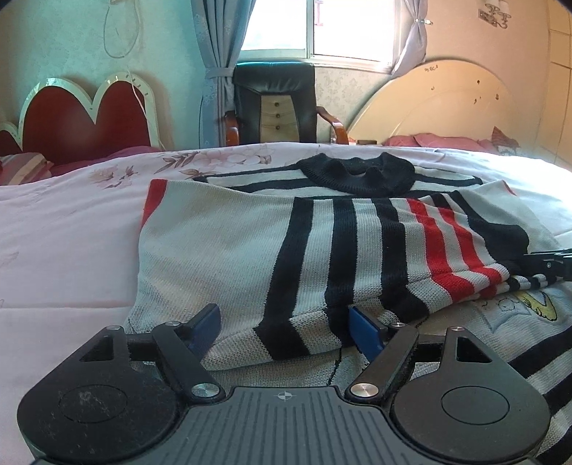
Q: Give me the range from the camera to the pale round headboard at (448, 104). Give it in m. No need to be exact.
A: The pale round headboard at (448, 104) is at a depth of 1.52 m.
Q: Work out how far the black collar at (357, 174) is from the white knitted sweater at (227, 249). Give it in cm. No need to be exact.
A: distance from the black collar at (357, 174) to the white knitted sweater at (227, 249) is roughly 20 cm
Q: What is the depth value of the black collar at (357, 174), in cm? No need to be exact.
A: Measured from the camera, the black collar at (357, 174) is 33 cm away.
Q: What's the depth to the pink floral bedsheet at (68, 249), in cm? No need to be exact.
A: From where the picture was taken, the pink floral bedsheet at (68, 249) is about 20 cm away.
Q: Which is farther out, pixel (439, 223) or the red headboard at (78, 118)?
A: Between pixel (439, 223) and the red headboard at (78, 118), the one lying at greater depth is the red headboard at (78, 118).
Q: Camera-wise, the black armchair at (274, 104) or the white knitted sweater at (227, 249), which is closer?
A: Of the black armchair at (274, 104) and the white knitted sweater at (227, 249), the lower depth value goes to the white knitted sweater.
